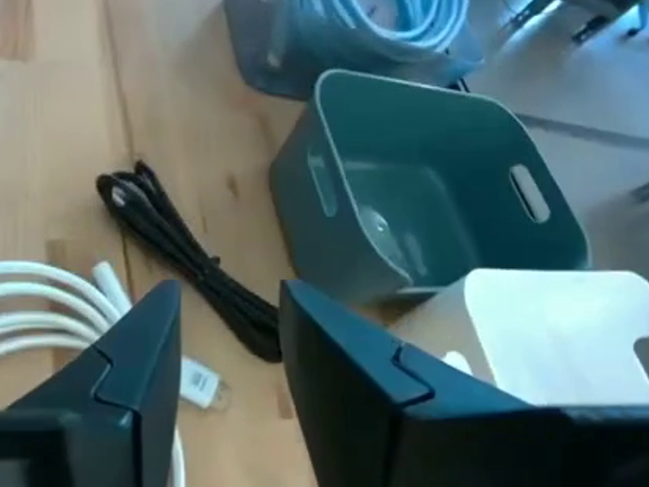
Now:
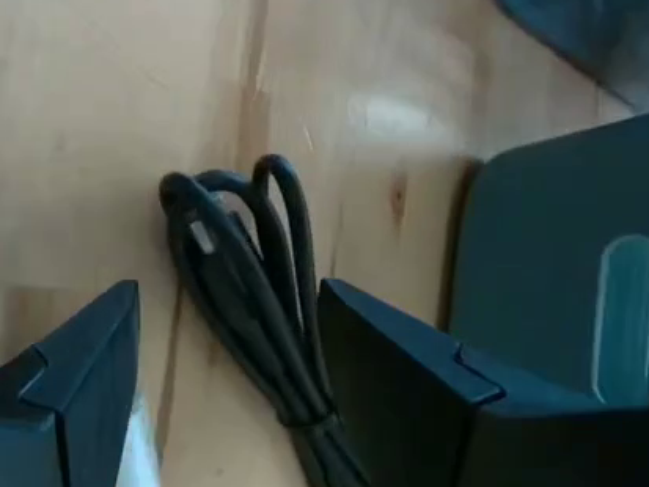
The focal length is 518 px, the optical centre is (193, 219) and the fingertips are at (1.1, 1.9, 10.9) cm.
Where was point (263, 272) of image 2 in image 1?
[155, 211]
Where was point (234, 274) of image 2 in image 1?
[139, 210]
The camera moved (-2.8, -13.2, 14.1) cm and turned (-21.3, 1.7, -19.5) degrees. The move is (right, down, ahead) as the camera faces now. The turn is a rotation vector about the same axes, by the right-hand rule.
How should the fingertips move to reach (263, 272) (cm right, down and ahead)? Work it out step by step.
In image 1: (155, 211)
Lens distortion: small
With the camera's turn undone = (155, 211) rotated by (21.3, -1.7, 19.5) degrees = (176, -5)
Disparity in y = -5 - 272 = -277 px
Pixels from centre = -5 - 219 = -224 px
Depth = (focal length * move down - pixels from centre * move ahead) / disparity = (518 * (-13.2) - (-224) * 14.1) / (-277) = (-6837.6 - (-3158.4)) / (-277) = -3679.2 / (-277) = 13.3 cm
Right of the camera = (x - centre x) * depth / focal length = (263 - 193) * 13.3 / 518 = 1.8 cm
Down from the camera = (y - centre y) * depth / focal length = (272 - 219) * 13.3 / 518 = 1.4 cm
From the fingertips = (right, down, depth) - fingertips = (1.8, 1.4, 13.3) - (1.1, 1.9, 10.9) = (0.7, -0.5, 2.4) cm
Would closing now pinch that exact spot? no
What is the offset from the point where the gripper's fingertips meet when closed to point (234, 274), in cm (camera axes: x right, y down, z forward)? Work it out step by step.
In image 1: (139, 210)
Lens distortion: small
With the camera's turn undone = (139, 210) rotated by (21.3, -1.7, 19.5) degrees = (160, -13)
Disparity in y = -13 - 274 = -287 px
Pixels from centre = -13 - 219 = -232 px
Depth = (focal length * move down - pixels from centre * move ahead) / disparity = (518 * (-13.2) - (-232) * 14.1) / (-287) = (-6837.6 - (-3271.2)) / (-287) = -3566.4 / (-287) = 12.4 cm
Right of the camera = (x - centre x) * depth / focal length = (234 - 193) * 12.4 / 518 = 1.0 cm
Down from the camera = (y - centre y) * depth / focal length = (274 - 219) * 12.4 / 518 = 1.3 cm
From the fingertips = (right, down, depth) - fingertips = (1.0, 1.3, 12.4) - (1.1, 1.9, 10.9) = (-0.1, -0.6, 1.5) cm
Would closing now pinch that exact spot? no
